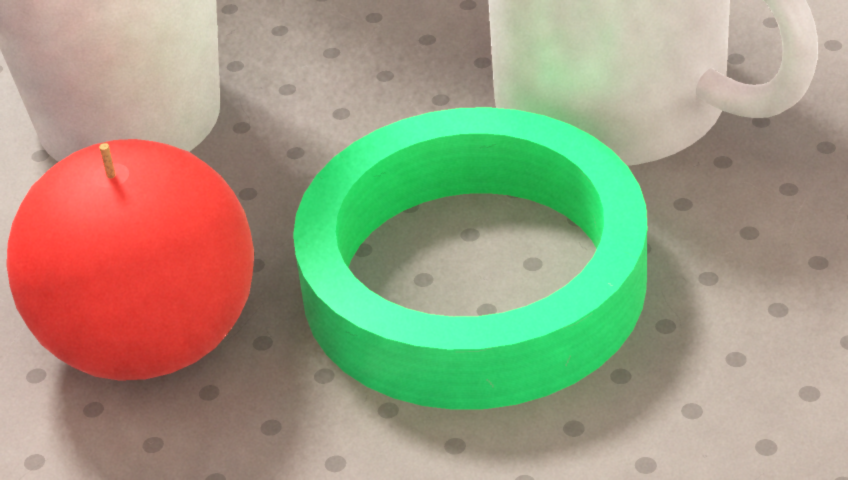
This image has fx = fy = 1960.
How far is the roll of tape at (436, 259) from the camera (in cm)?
54.5
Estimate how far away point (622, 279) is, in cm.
53.2
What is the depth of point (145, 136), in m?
0.60
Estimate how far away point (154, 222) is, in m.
0.51
